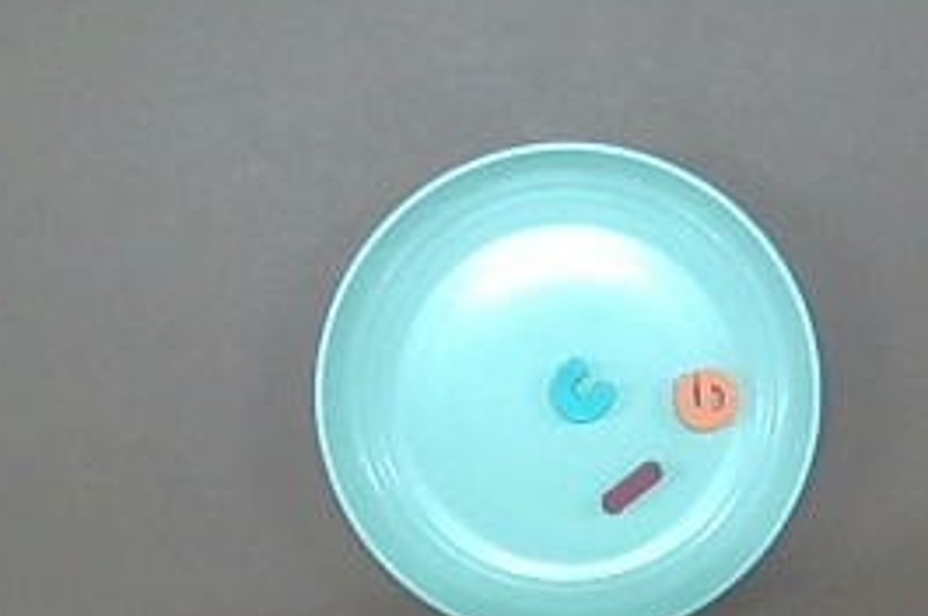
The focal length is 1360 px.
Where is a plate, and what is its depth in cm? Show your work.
Location: (569, 365)
Edges: (316, 393), (821, 393)
Size in the image = 821 - 316 = 505 px
Actual size ≈ 19.7 cm
Depth = focal length · actual size / size in the image = 1360 · 19.7 / 505 = 53.1 cm
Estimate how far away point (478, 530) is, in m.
0.56
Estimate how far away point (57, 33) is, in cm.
54.1
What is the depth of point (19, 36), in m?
0.54
